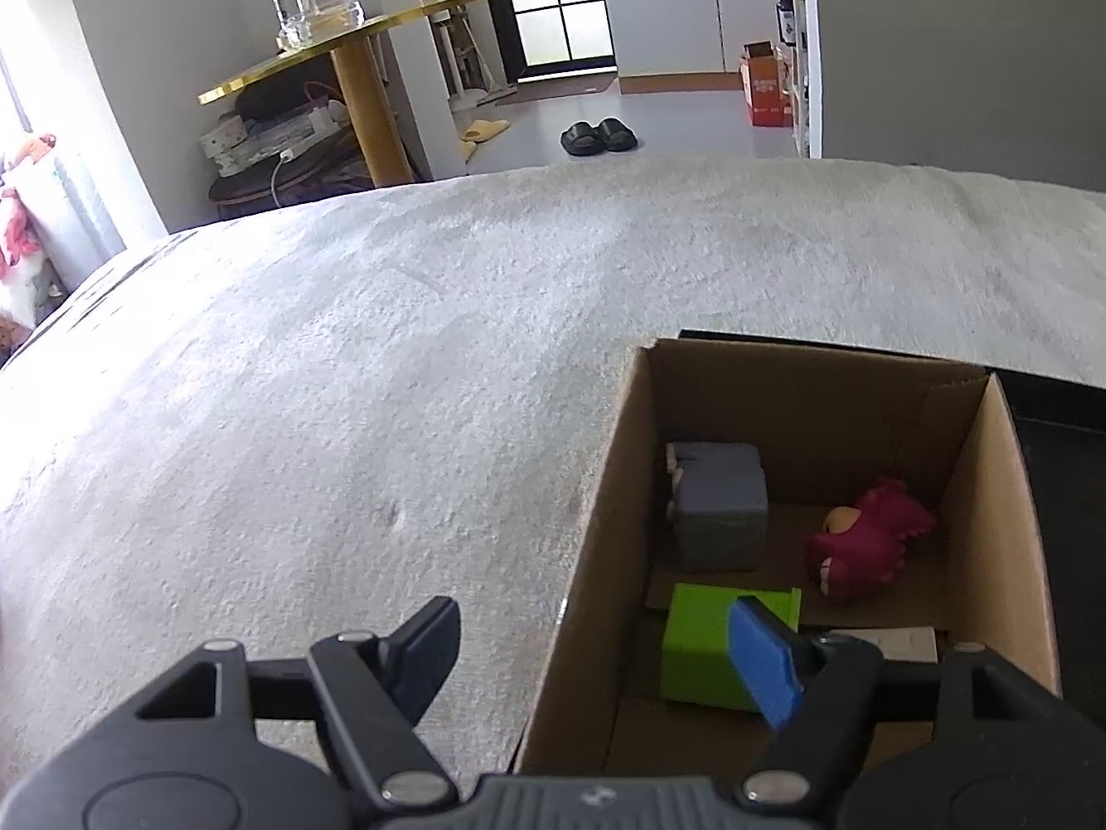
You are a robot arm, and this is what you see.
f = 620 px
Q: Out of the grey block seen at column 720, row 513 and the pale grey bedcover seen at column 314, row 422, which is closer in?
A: The grey block is nearer the lens.
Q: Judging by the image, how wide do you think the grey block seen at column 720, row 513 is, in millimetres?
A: My estimate is 42 millimetres.
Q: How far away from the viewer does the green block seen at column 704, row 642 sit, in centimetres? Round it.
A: About 21 centimetres.
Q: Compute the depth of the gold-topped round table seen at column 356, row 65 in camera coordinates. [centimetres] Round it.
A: Approximately 85 centimetres.
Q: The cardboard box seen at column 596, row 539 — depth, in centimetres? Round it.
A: Roughly 20 centimetres from the viewpoint.
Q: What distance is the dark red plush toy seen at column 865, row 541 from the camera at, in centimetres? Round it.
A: 24 centimetres, roughly.
